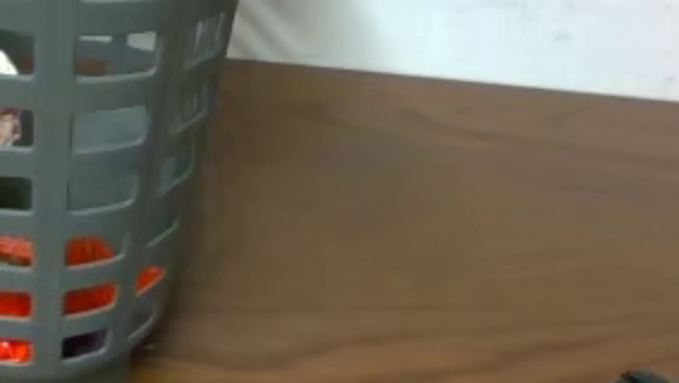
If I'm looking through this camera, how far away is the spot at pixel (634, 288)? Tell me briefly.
That's 0.451 m.
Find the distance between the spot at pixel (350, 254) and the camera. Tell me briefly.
Depth: 0.424 m.
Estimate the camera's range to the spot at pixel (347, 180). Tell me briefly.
Somewhere near 0.488 m.
